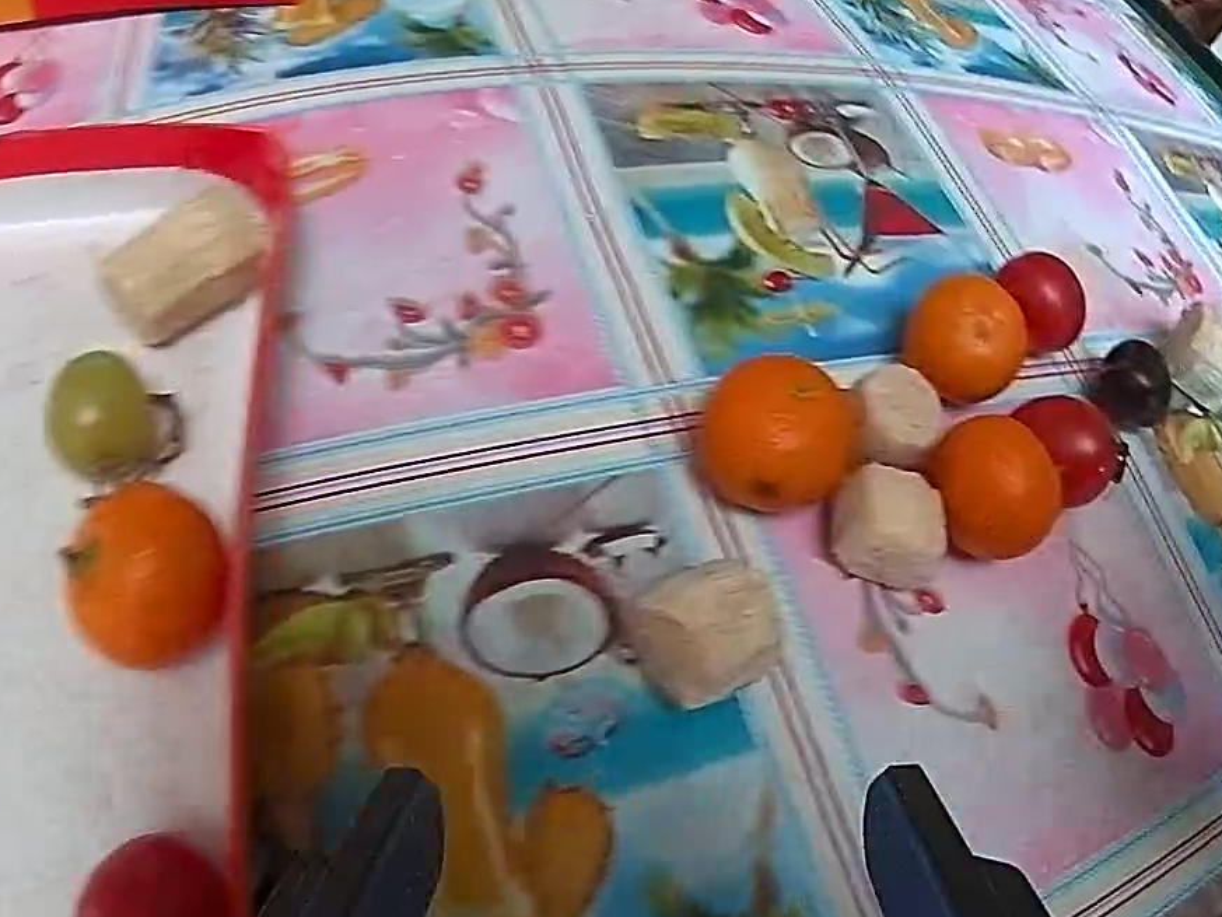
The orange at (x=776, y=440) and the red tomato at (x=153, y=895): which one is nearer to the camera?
The red tomato
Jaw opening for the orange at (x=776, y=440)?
35 millimeters
